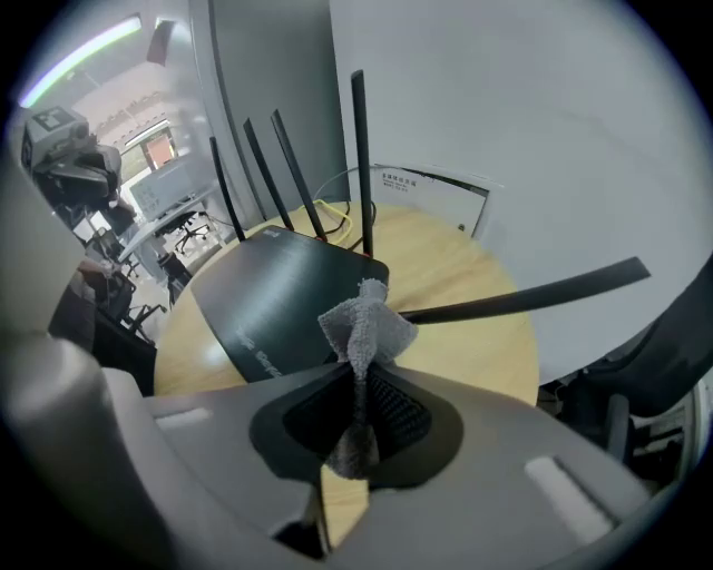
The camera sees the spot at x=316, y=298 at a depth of one hundred fifty-seven millimetres.
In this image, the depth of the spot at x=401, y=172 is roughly three hundred forty-seven millimetres.
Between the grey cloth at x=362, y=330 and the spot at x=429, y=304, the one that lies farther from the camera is the spot at x=429, y=304.
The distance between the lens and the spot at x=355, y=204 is four hundred two millimetres.
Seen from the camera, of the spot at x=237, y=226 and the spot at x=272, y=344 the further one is the spot at x=237, y=226.
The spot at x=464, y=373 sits one hundred thirty-two millimetres from the camera.
